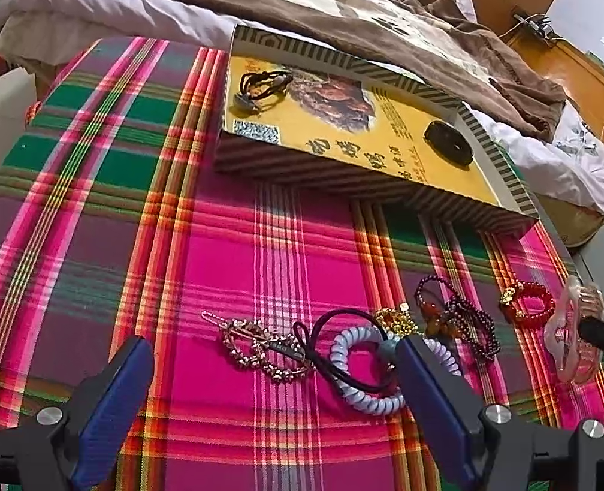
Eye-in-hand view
Need depth of the yellow box at (341,132) from the camera. In cm, please. A rough figure will do. 33 cm.
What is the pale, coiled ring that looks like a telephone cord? It looks like a spiral hair tie.
What's the depth to point (256,390)? In cm, please. A rough figure will do. 17 cm.
What is the distance between the camera and the plaid cloth at (221,270)? In cm, please. A rough figure will do. 20 cm.
camera to the spot at (263,348) distance pls
In cm, please. A rough figure will do. 18 cm.
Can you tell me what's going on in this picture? A gripper hovers over a bright plaid cloth with hair ties, beaded jewelry and other small accessories scattered on it, next to a shallow box with a yellow inside and striped edges.
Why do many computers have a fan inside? The fan moves air past the hot parts to keep them from overheating.
